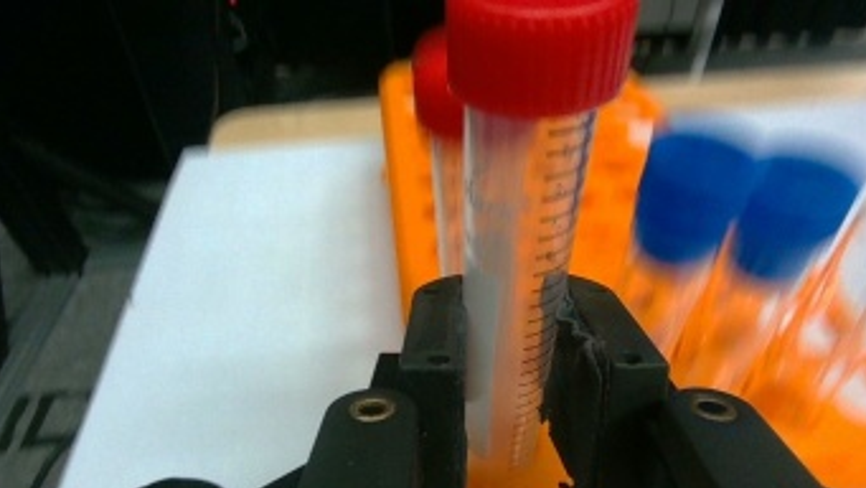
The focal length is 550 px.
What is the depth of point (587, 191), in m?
0.20
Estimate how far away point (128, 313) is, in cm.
22.1
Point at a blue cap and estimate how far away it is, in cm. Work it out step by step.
Position in the image: (697, 179)
Edge pixels: (669, 263), (711, 136)
Apparent size = sqrt((711 - 669)**2 + (263 - 136)**2) = 134 px
Real size ~ 1.9 cm
Distance from the camera = focal length * real size / apparent size = 550 * 1.9 / 134 = 7.8 cm
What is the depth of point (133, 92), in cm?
113.2
